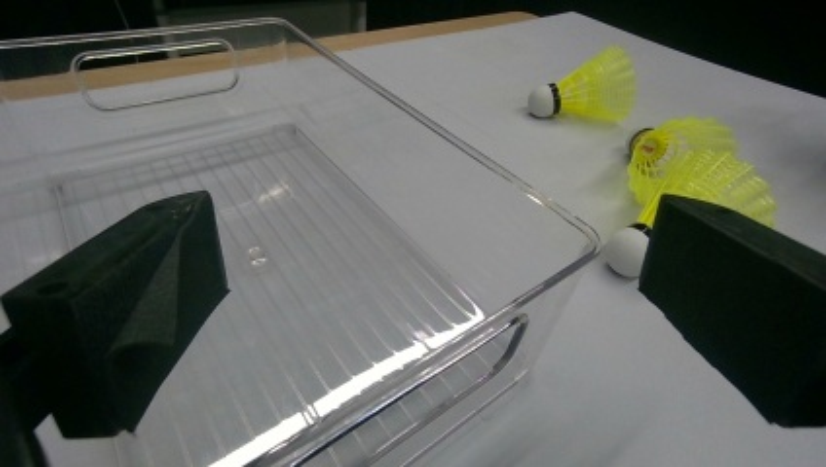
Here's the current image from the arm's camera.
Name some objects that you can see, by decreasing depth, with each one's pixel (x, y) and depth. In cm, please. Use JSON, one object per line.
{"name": "yellow shuttlecock", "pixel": [604, 88], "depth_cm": 35.6}
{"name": "yellow shuttlecock", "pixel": [651, 148], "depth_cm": 28.2}
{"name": "yellow shuttlecock", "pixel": [712, 176], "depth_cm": 23.5}
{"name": "clear plastic bin", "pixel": [390, 279], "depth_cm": 22.0}

